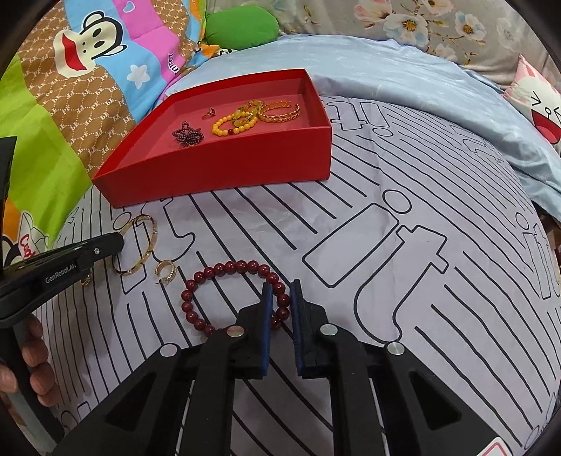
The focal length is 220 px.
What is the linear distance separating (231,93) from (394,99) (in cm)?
27.0

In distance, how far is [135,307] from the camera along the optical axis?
13.1 centimetres

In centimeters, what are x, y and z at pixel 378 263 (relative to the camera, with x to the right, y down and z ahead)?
(6.3, 1.8, 13.1)

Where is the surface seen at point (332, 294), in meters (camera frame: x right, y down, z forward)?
(0.031, 0.035, 0.124)

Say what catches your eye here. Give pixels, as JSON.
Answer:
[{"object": "dark red bead bracelet", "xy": [224, 270]}, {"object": "bangle", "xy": [146, 246]}]

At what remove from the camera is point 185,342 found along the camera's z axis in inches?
4.56

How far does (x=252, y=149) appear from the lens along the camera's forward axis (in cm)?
15.0

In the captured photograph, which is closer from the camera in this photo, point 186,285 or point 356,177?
point 186,285

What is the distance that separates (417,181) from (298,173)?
11.2 centimetres

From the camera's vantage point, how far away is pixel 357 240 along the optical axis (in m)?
0.142

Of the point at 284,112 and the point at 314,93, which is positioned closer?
the point at 314,93

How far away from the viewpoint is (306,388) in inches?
3.75

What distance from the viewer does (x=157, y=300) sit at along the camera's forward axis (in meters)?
0.134

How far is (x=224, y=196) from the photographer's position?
181 millimetres

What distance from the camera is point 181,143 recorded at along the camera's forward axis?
0.257 meters

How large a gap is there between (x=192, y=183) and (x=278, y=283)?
11.7 cm

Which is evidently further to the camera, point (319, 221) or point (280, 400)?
point (319, 221)
